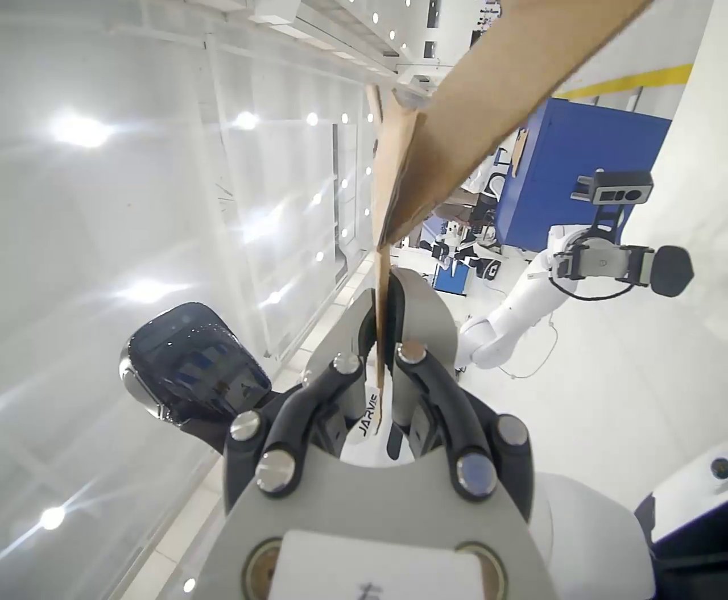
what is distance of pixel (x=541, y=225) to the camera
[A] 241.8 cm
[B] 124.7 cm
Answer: B
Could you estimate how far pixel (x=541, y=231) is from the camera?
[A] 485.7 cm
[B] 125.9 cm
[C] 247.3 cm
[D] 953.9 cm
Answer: B
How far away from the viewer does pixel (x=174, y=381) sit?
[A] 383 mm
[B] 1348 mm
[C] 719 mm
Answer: A
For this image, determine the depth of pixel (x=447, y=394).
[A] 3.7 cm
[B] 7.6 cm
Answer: B
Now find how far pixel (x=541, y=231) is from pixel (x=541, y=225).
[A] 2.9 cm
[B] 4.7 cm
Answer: A
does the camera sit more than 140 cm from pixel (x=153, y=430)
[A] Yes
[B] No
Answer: A
